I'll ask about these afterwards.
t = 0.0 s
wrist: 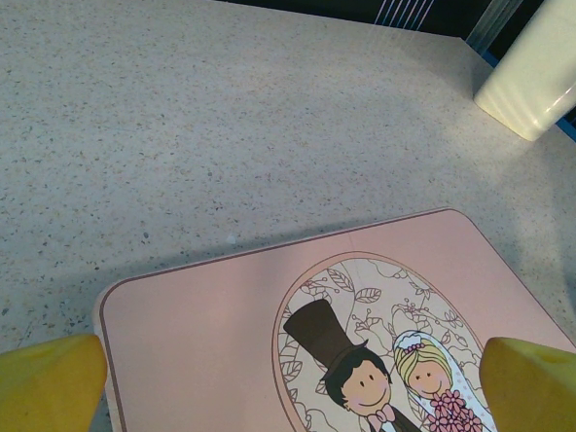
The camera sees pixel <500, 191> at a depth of 46.7 cm.
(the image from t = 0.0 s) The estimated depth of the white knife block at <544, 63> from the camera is 52.4 cm.
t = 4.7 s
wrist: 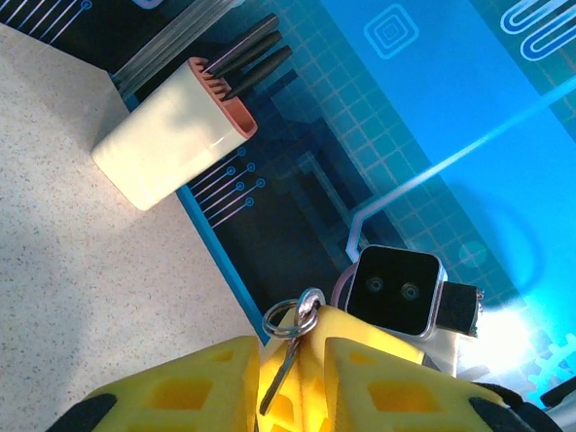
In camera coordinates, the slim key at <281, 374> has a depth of 9.9 cm.
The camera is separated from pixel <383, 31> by 65.8 cm.
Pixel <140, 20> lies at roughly 69.9 cm from the camera.
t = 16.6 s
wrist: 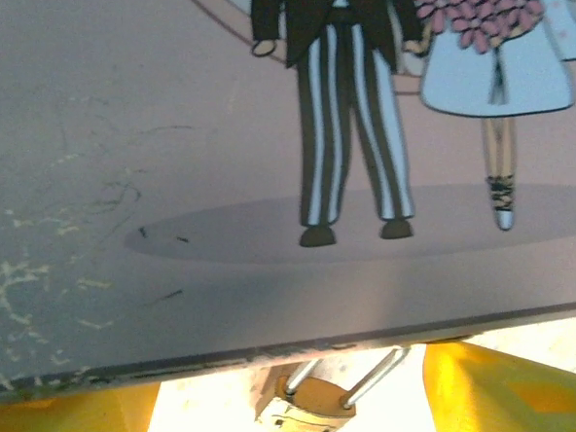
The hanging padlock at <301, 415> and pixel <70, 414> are 8.2 cm apart.
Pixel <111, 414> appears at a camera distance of 7.0 cm.
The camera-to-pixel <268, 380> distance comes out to 14.5 cm.
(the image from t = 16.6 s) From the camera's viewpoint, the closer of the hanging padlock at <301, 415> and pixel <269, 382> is the hanging padlock at <301, 415>.
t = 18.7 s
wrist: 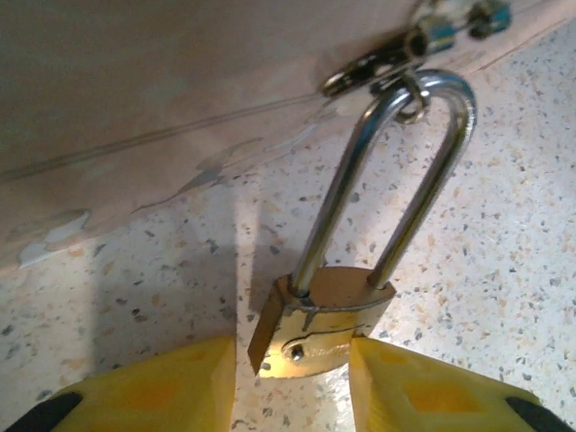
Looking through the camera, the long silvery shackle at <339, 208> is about 6.7 cm away.
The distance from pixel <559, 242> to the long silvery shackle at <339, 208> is 12.5 cm.
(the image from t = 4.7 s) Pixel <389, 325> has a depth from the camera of 18.3 cm.
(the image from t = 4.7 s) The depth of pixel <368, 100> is 66.9 cm.
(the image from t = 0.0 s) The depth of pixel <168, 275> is 17.1 cm.
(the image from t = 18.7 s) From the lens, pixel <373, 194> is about 11.9 cm away.
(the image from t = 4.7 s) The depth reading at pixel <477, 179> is 62.4 cm.
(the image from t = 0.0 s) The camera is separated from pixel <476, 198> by 44.0 cm.
